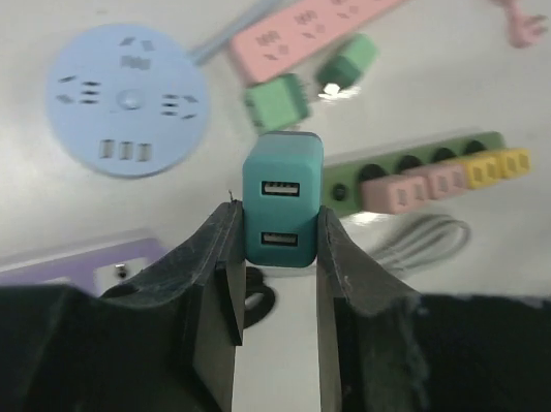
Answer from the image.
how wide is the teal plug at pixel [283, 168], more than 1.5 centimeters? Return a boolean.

true

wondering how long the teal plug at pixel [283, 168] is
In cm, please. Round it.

Roughly 5 centimeters at its longest.

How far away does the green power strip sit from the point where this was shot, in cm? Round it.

35 centimeters, roughly.

